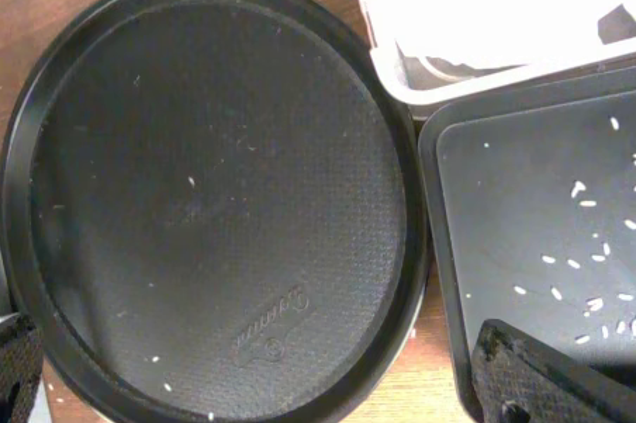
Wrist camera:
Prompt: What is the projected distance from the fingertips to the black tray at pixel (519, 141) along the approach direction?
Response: 7.2 inches

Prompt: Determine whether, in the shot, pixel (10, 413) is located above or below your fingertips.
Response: below

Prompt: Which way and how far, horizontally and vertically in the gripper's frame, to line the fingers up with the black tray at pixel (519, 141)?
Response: right: 6.2 inches, down: 0.9 inches

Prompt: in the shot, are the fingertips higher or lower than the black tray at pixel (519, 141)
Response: lower

